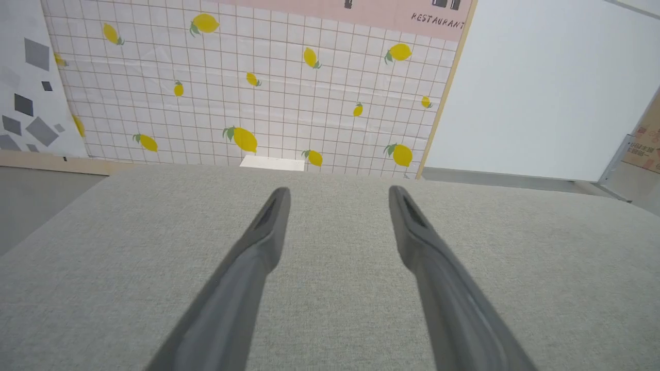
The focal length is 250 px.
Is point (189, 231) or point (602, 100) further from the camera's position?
point (602, 100)

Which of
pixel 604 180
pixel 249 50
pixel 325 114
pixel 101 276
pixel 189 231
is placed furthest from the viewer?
pixel 604 180

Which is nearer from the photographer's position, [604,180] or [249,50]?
[249,50]

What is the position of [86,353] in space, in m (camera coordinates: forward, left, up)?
(0.164, 0.166, -0.123)

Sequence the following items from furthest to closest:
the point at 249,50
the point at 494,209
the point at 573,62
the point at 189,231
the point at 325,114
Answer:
1. the point at 573,62
2. the point at 325,114
3. the point at 249,50
4. the point at 494,209
5. the point at 189,231

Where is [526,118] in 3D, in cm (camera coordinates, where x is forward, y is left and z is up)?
(103.9, -82.9, 24.3)

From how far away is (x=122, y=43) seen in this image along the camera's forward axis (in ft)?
2.253

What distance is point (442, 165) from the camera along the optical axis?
3.692 feet

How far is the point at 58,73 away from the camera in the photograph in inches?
27.84

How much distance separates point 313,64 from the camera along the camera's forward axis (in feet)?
2.438

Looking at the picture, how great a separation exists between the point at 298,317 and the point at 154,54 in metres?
0.827

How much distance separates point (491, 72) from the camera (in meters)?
0.941

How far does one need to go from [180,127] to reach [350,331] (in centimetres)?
83.7

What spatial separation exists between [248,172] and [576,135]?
1424 mm

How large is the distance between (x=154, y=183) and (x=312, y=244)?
24.9cm

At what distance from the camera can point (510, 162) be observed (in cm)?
113.7

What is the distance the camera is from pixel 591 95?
1003 mm

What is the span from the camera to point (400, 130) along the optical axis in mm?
854

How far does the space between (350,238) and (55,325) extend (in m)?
0.256

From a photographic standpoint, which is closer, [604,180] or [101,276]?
[101,276]

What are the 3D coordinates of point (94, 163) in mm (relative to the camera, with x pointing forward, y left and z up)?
(859, 809, 46)

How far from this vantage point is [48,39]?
664 mm

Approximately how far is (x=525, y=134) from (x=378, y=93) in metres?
0.752
